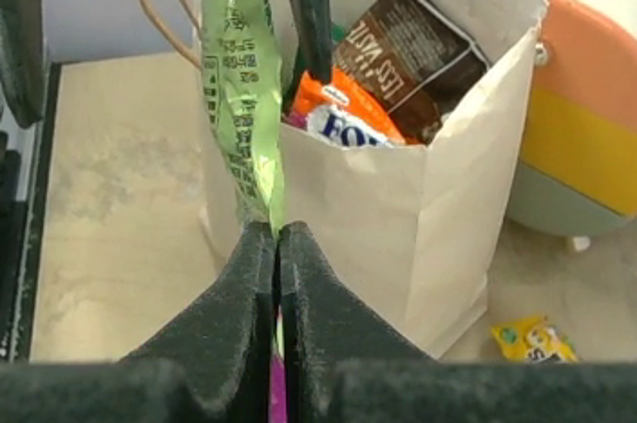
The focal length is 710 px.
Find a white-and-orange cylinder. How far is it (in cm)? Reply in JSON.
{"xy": [617, 58], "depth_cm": 49.9}
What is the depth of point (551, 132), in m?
0.573
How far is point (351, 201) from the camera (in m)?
0.397
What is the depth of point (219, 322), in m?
0.091
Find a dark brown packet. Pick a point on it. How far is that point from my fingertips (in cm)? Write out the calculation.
Where the fingertips would meet: pixel (278, 233), depth ~ 15.0 cm
Dark brown packet: pixel (408, 49), depth ~ 54.1 cm
Ahead = object depth - fingertip depth = 54.1 - 15.0 = 39.1 cm
Right of the fingertips ~ 9.6 cm
Down from the fingertips ~ -9.8 cm
Straight-line distance = sqrt(ahead**2 + right**2 + down**2) = sqrt(39.1**2 + 9.6**2 + (-9.8)**2) = 41.4 cm
